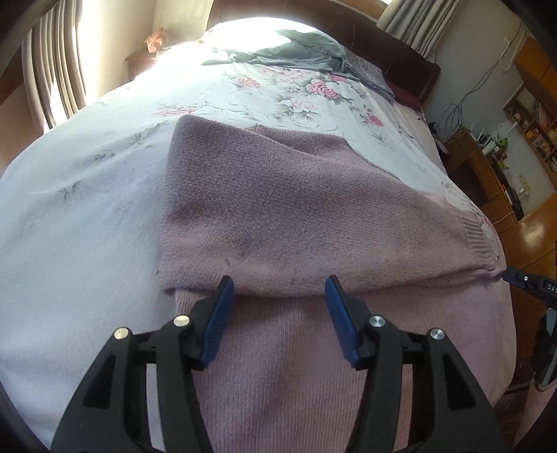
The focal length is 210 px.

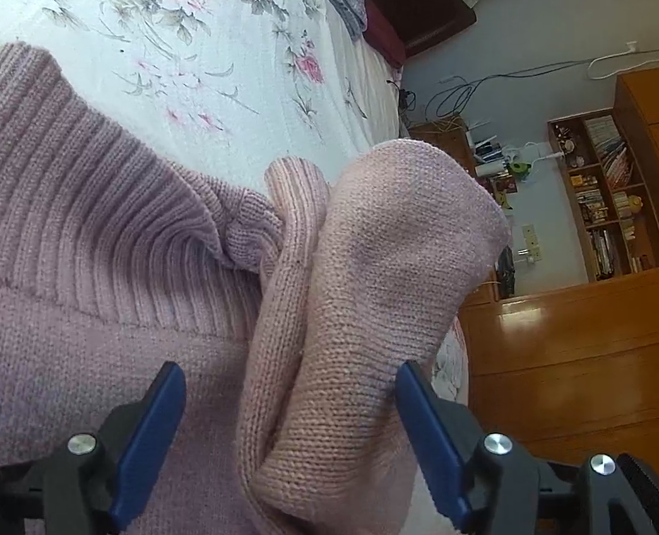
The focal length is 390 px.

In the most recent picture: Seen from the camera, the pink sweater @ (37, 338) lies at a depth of 8.0 cm.
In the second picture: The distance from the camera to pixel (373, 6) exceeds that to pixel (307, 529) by 117.3 cm.
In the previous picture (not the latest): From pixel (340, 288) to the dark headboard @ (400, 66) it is 185.4 cm.
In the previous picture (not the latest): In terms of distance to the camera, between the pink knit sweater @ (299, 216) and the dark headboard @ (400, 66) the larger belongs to the dark headboard.
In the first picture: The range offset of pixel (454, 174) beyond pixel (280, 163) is 148.2 cm.
